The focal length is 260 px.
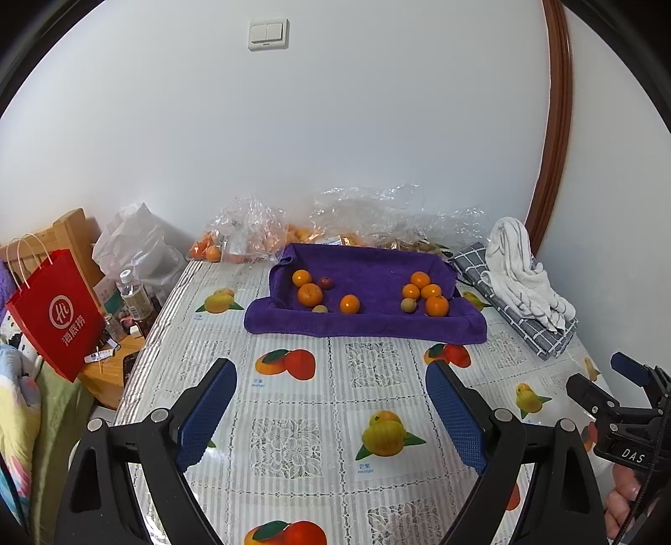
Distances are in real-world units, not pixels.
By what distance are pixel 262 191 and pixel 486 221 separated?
545mm

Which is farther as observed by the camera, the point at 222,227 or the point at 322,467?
the point at 222,227

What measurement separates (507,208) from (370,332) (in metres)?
0.602

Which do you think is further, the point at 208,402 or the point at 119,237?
the point at 119,237

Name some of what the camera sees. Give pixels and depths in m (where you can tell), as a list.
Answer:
- small dark red fruit [325,282]: 0.465 m
- small tan fruit [320,309]: 0.399 m
- red paper bag [59,315]
- purple towel [369,262]: 0.537 m

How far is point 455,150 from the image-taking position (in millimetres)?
518

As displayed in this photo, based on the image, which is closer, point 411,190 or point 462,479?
point 462,479

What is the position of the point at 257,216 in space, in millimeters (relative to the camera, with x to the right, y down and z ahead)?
(-156, -156, 512)

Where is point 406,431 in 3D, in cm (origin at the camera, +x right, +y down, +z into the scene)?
(9.0, 16.9, 26.9)

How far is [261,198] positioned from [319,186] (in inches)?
5.67

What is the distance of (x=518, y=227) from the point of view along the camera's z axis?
1.453 feet

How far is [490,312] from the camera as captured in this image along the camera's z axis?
450 mm

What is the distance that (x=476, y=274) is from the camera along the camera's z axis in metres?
0.496

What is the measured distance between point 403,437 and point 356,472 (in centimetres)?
7.2

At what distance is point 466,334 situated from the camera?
379mm

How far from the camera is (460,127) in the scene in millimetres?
480

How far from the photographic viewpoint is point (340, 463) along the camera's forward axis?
0.235 metres

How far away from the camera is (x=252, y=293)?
0.454 metres
